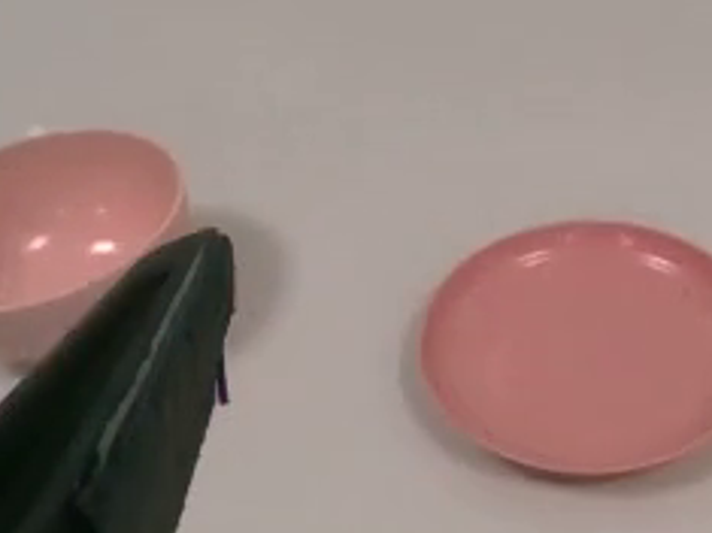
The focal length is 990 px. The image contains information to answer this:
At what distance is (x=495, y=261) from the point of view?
0.56 m

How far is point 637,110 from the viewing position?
27.26 inches

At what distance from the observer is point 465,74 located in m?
0.76

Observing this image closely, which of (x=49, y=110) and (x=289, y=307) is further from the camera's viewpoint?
(x=49, y=110)

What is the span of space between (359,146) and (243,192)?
3.38 inches

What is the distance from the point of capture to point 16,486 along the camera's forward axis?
9.3cm

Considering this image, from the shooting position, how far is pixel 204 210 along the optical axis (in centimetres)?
66.8

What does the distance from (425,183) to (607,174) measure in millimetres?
121

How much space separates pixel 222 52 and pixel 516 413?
1.451 ft

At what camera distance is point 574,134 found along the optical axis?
2.247 ft

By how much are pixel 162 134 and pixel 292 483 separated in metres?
0.34

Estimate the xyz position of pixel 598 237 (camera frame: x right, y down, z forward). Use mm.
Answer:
(140, -17, 560)

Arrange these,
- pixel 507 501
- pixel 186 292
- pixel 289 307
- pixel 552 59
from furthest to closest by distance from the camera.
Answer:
pixel 552 59
pixel 289 307
pixel 507 501
pixel 186 292

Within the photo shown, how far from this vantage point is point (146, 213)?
589 millimetres

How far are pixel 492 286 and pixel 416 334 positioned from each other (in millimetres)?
50

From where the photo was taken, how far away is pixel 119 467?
0.10 metres

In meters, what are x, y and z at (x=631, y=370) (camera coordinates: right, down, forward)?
(0.146, 0.056, 0.512)

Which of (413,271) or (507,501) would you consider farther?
(413,271)

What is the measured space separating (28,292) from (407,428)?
0.773 feet

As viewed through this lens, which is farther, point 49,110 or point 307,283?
point 49,110

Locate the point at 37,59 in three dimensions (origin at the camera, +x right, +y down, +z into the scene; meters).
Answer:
(-0.248, -0.166, 0.858)

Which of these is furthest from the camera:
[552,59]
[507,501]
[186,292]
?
[552,59]

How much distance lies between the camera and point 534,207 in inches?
24.84
